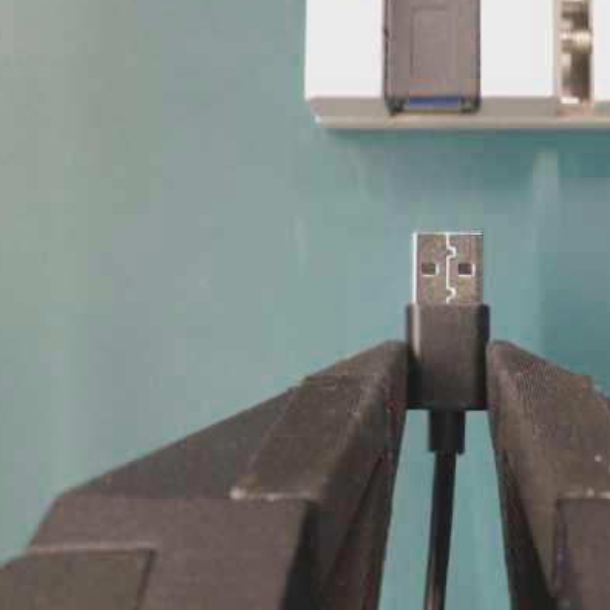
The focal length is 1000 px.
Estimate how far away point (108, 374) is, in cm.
20.2
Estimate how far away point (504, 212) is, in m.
0.20
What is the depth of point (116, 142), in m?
0.20
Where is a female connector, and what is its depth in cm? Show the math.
Position in the image: (431, 44)
Opposite edges: (385, 47), (479, 47)
Apparent span = 479 - 385 = 94 px
Physical span: about 1.6 cm
Depth = focal length * physical span / apparent span = 1000 * 1.6 / 94 = 17.0 cm
